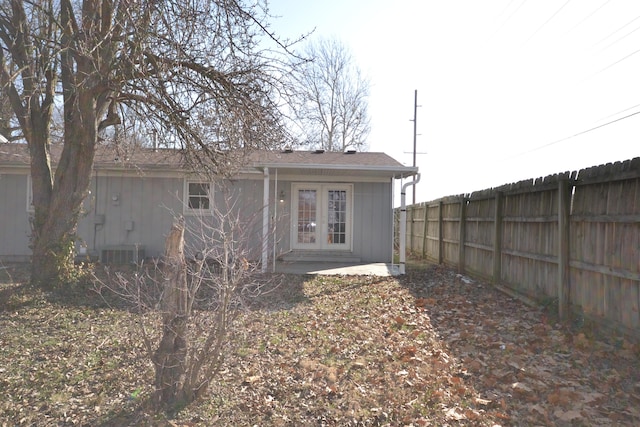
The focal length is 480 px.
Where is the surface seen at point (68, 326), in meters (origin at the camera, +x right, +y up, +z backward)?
(-3.19, -1.44, -6.06)

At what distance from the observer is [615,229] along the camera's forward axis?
4.97m

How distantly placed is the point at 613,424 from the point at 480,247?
588 cm

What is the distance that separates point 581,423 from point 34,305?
22.6 feet

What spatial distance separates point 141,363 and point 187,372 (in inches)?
41.5

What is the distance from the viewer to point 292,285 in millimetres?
9234

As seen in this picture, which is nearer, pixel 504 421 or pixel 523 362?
pixel 504 421

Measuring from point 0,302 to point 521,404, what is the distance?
22.4 ft

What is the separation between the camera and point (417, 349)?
5293 mm

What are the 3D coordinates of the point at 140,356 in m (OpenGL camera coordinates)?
(-1.68, -1.34, -4.47)

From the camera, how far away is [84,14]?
21.2 ft

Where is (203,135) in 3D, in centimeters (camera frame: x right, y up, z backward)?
(-190, 127, -777)

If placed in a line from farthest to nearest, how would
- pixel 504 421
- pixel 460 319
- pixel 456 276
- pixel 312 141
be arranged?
pixel 312 141
pixel 456 276
pixel 460 319
pixel 504 421

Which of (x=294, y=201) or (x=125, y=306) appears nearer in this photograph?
(x=125, y=306)

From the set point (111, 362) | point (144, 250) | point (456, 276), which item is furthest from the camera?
point (144, 250)

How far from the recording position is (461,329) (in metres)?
6.04

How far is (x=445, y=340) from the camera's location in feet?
18.4

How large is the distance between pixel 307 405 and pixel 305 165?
6.95 metres

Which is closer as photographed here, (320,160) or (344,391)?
(344,391)

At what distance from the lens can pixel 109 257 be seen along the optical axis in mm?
11523

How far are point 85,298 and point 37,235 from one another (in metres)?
1.33

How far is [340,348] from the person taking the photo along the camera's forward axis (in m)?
5.32

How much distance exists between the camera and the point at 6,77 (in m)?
7.00
